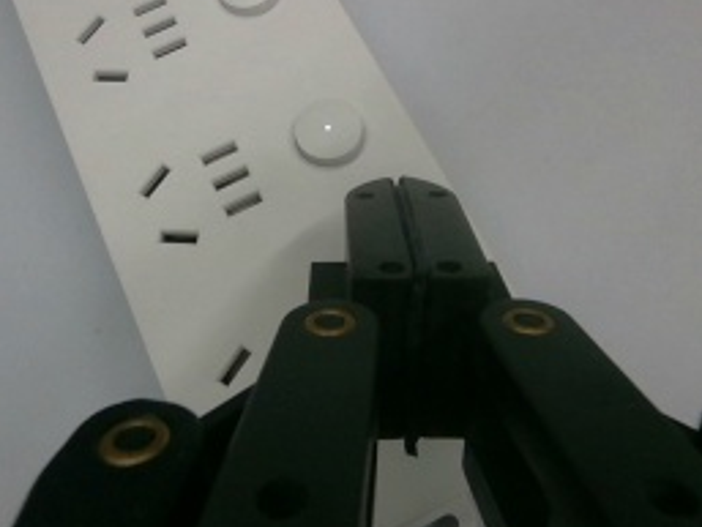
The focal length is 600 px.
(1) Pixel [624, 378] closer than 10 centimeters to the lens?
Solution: yes
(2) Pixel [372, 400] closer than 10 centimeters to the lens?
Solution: yes
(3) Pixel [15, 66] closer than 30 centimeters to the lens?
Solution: yes
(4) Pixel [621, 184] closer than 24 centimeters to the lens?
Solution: yes
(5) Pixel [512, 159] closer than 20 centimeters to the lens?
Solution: yes
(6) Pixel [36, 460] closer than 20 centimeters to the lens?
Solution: yes
